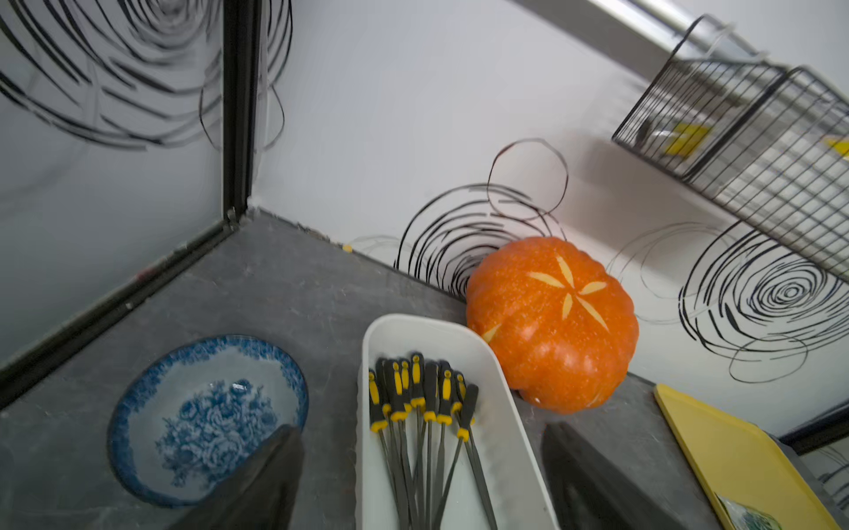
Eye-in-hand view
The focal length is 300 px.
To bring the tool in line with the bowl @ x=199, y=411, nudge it left.
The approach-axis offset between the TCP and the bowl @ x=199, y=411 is 4.1 in.
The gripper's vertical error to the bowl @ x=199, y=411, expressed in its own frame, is 4.7 in down.
